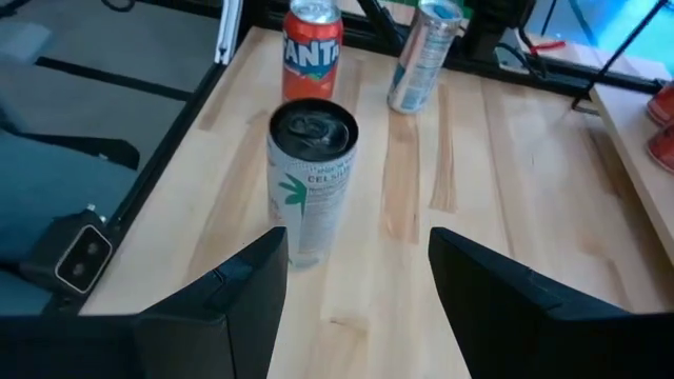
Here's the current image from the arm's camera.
In the camera view, does sliding the black-topped can @ (312, 137) away from the Coca-Cola can @ (660, 104) mean moving it left or right?
=> Left.
If the tall silver can @ (436, 22) stays put and the Coca-Cola can @ (660, 104) is nudged so they separate, which way is the Coca-Cola can @ (660, 104) nudged, left or right, as the camera sees it?
=> Right.
If someone said the black-topped can @ (312, 137) is farther from the camera than the Coca-Cola can @ (660, 104), would they be right or wrong?
=> Wrong.
If the camera may only move in a straight line, which of the black-topped can @ (312, 137) or the Coca-Cola can @ (660, 104) is the longer trip to bump?
=> The Coca-Cola can.
If paper is unrolled rightward across the image from beyond both, which of the tall silver can @ (436, 22) or the black-topped can @ (312, 137) vanishes under it second?
=> The tall silver can.
If pixels are streamed from the bottom row upward, does the tall silver can @ (436, 22) arrive after the Coca-Cola can @ (660, 104)?
=> Yes.
